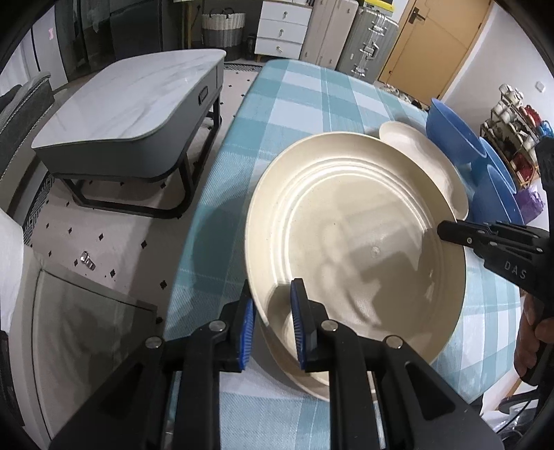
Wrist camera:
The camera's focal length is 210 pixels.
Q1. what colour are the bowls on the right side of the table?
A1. dark blue

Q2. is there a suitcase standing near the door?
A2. yes, there is

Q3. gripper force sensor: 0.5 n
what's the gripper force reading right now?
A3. 0.5 n

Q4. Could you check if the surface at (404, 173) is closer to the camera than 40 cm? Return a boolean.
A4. true

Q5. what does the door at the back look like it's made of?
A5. it looks like it's made of light brown wood.

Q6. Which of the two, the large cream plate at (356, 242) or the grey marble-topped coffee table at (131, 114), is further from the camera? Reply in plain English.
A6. Given the large cream plate at (356, 242) and the grey marble-topped coffee table at (131, 114), the farther one from the lens is the grey marble-topped coffee table.

